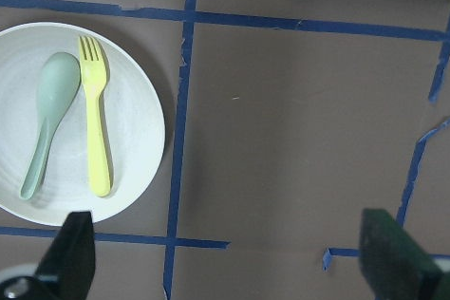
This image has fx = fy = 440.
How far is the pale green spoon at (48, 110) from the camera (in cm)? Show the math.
Actual span ~ 15.0 cm
Edge pixels: (20, 197), (68, 53)
Apparent span = sqrt((68 - 20)**2 + (197 - 53)**2) = 152 px
Distance from the camera = focal length * actual span / apparent span = 440 * 15.0 / 152 = 43.4 cm
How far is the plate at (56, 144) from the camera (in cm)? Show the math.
Actual span ~ 19.8 cm
Edge pixels: (56, 23), (56, 225)
Apparent span = 225 - 23 = 202 px
Distance from the camera = focal length * actual span / apparent span = 440 * 19.8 / 202 = 43.1 cm
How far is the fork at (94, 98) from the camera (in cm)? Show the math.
Actual span ~ 15.5 cm
Edge pixels: (91, 37), (101, 195)
Apparent span = sqrt((101 - 91)**2 + (195 - 37)**2) = 158 px
Distance from the camera = focal length * actual span / apparent span = 440 * 15.5 / 158 = 43.2 cm
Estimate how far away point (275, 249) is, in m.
0.476
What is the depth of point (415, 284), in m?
0.108
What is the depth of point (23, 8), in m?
0.399
